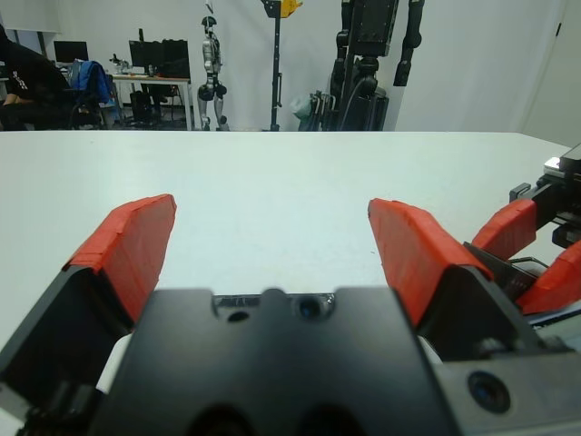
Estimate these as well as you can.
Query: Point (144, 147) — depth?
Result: 50.5 cm
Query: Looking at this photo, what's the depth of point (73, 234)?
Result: 23.4 cm
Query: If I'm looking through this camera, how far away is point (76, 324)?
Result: 6.9 cm
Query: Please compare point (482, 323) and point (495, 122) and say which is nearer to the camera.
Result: point (482, 323)
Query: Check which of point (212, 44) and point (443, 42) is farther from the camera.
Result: point (212, 44)
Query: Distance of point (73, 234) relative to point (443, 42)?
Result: 367.6 cm
